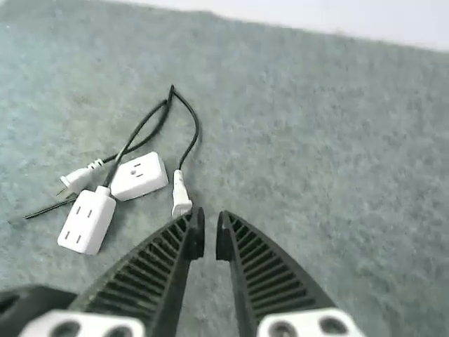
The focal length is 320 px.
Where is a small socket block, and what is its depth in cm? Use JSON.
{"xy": [138, 175], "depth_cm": 28.6}
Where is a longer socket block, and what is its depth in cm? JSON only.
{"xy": [86, 219], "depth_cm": 26.2}
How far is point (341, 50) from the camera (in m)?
0.386
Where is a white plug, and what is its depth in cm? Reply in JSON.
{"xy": [180, 198], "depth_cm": 26.9}
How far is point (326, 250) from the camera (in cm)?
24.6
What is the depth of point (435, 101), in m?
0.319
